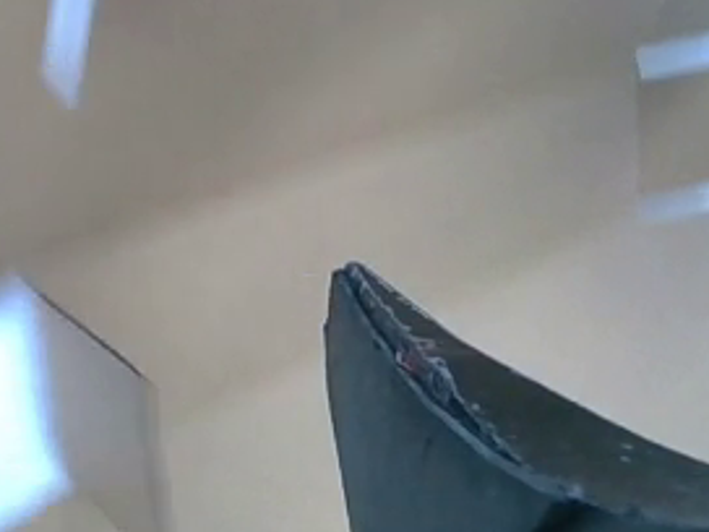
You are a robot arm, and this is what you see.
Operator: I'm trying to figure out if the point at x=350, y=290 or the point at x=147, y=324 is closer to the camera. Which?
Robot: the point at x=350, y=290
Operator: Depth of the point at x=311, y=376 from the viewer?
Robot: 32.9 centimetres
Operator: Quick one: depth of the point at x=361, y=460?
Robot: 12.3 centimetres
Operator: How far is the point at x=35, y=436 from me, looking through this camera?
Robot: 27.6 centimetres
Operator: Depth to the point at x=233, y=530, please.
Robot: 30.0 centimetres
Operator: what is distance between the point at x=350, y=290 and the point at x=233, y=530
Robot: 19.1 centimetres
